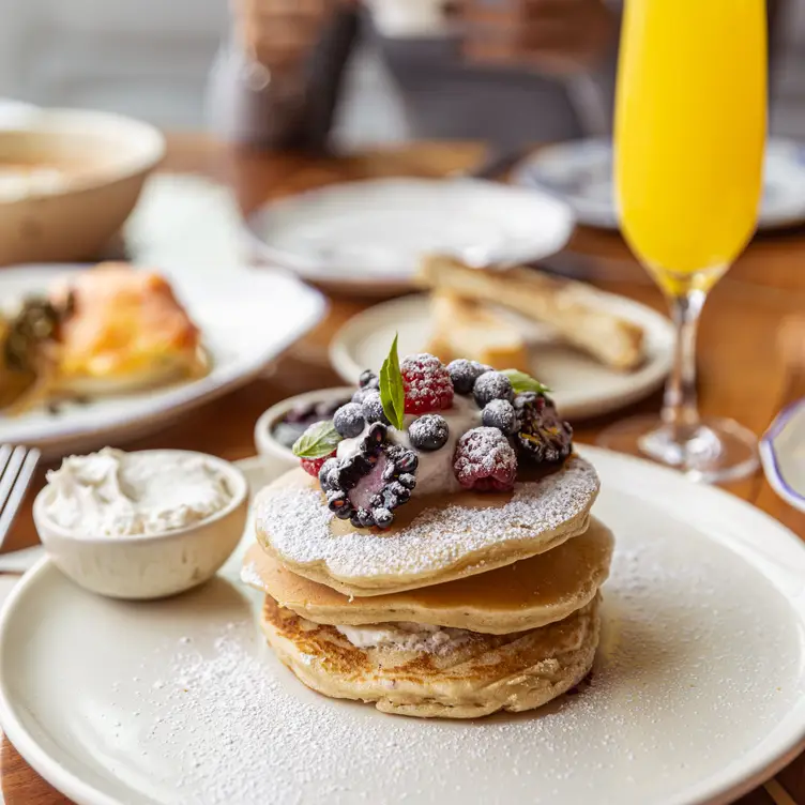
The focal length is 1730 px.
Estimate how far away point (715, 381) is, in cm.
76.8
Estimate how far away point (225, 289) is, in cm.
82.5
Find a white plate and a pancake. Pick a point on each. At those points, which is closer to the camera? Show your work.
White plate: pixel (545, 351), depth ≈ 78.0 cm
Pancake: pixel (456, 598), depth ≈ 53.1 cm
Compare the depths: 53.1 < 78.0
Answer: pancake
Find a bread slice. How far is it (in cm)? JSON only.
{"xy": [545, 305], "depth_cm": 78.1}
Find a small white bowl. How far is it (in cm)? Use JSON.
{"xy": [149, 550], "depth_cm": 57.3}
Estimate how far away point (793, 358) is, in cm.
77.8
